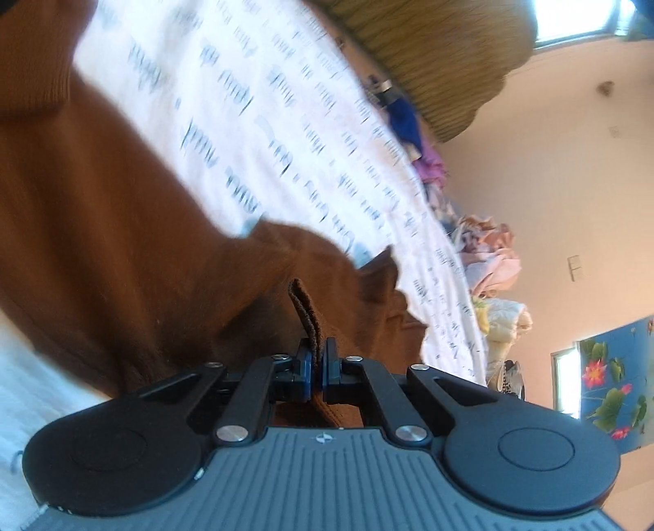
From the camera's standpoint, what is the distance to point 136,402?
0.06 m

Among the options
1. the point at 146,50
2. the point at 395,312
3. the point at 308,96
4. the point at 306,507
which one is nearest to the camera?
the point at 306,507

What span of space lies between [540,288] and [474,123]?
126.0 cm

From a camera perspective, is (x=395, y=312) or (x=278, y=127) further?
(x=395, y=312)

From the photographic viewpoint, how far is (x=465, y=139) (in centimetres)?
185.7

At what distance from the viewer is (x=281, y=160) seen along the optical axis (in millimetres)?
234

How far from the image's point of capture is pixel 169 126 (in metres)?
0.14

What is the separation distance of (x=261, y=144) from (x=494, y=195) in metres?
2.06

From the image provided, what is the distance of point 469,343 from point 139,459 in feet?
2.17

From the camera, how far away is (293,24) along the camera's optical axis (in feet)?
0.95

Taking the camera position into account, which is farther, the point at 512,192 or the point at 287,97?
the point at 512,192

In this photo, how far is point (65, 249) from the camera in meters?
0.09

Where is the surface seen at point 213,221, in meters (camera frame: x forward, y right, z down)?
(0.170, -0.064, -0.030)

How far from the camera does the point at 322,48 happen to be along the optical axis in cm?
33.3

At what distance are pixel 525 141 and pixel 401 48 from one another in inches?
52.21

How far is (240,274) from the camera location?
16.0 cm

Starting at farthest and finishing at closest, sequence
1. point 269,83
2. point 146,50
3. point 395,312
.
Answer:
point 395,312
point 269,83
point 146,50

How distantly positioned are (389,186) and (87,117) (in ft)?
1.23

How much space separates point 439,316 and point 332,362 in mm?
424

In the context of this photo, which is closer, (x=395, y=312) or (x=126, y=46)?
(x=126, y=46)

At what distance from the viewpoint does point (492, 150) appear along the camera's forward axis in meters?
1.76

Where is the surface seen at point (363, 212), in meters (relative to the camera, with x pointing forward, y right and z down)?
(0.339, 0.047, -0.069)

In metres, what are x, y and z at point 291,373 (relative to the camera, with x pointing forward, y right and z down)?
(0.105, -0.011, 0.036)
